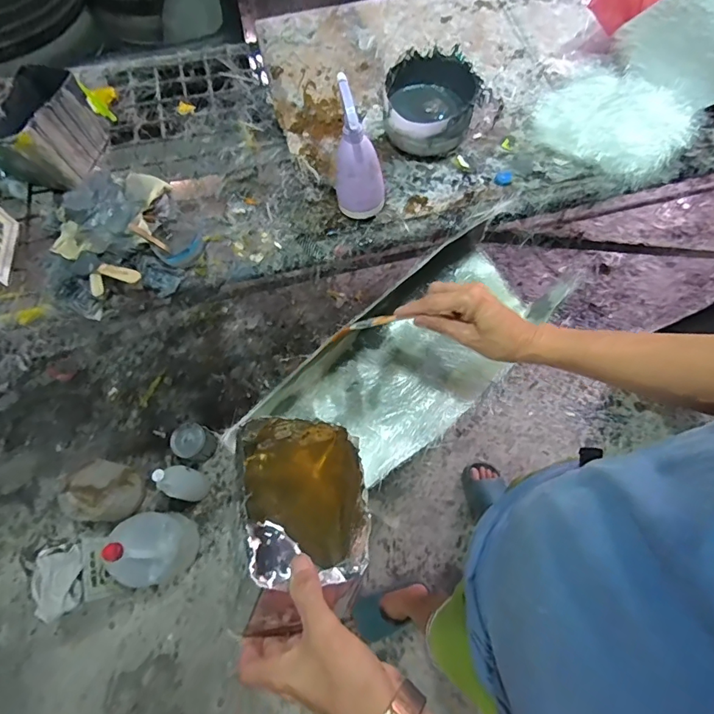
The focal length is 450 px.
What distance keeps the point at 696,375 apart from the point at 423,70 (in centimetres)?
73.0

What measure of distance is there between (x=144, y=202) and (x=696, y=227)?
6.079ft

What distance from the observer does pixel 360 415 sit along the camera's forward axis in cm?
59.4

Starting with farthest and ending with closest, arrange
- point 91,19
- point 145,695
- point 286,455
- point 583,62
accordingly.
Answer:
point 91,19, point 145,695, point 583,62, point 286,455

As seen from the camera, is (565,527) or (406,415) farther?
(406,415)

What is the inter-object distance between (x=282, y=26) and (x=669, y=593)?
1180 millimetres

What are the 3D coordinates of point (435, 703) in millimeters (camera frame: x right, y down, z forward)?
(198, 857, 1155)

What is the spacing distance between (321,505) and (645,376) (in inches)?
13.62

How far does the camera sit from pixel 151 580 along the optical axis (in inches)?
44.92

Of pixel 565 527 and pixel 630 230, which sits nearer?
pixel 565 527

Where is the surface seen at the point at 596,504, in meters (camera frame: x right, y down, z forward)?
(0.185, 0.113, 0.348)

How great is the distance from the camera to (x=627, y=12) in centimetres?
82.4

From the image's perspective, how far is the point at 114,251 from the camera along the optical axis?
765 mm

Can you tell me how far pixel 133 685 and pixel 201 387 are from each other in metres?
0.787

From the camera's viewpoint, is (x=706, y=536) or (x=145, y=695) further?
(x=145, y=695)

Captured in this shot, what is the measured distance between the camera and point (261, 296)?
1539mm

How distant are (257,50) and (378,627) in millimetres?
1406

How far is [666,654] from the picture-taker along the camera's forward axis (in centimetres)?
24.1

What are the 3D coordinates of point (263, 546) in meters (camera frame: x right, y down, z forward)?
(-0.090, 0.182, 0.450)

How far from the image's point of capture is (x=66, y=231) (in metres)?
0.799

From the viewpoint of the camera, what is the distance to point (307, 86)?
3.028 feet

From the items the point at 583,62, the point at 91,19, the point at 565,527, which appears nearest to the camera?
the point at 565,527

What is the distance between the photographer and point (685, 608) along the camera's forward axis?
24.0 cm
